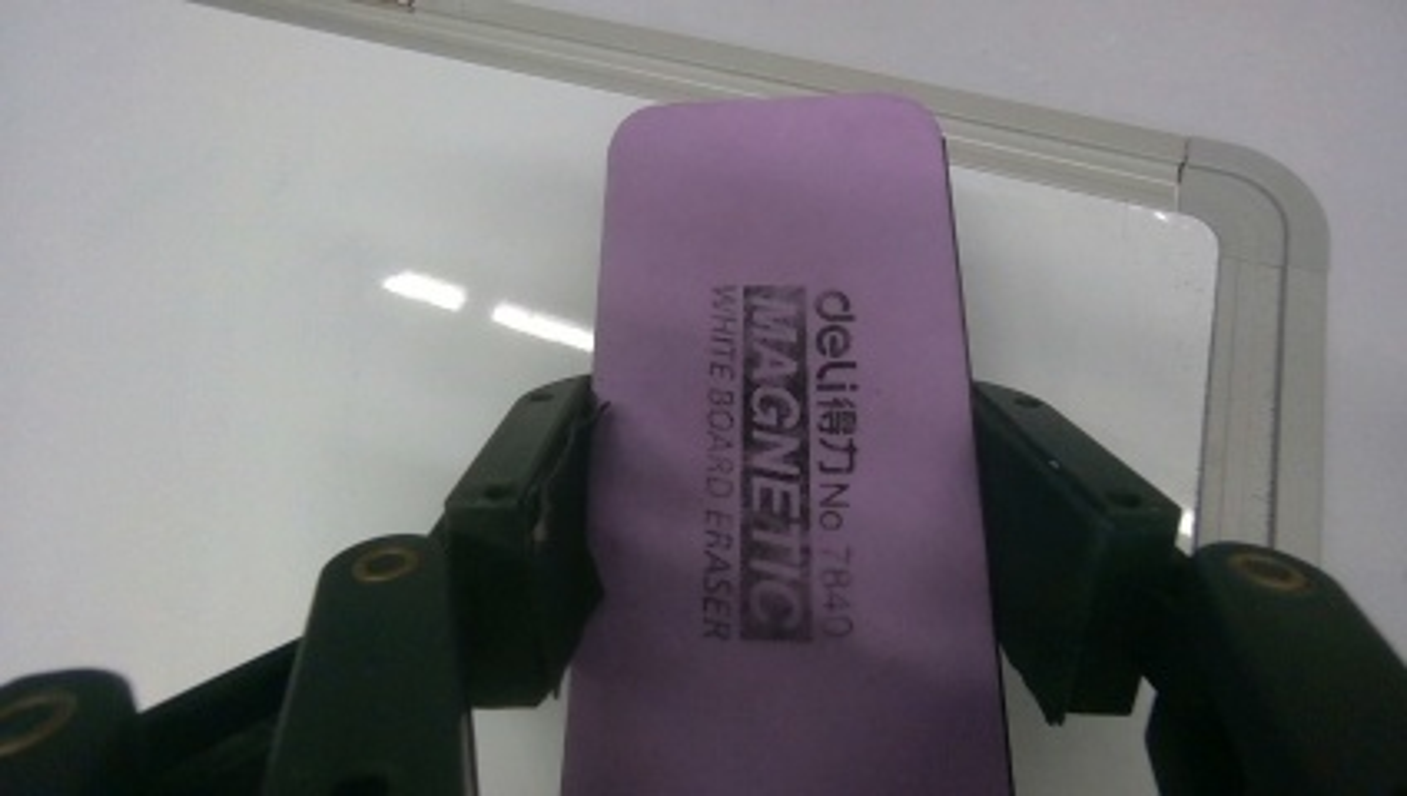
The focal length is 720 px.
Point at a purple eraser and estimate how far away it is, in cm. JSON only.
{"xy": [784, 671], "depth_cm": 7.7}
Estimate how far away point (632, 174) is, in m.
0.10
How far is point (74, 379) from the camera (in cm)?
13.8
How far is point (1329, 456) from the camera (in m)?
0.13
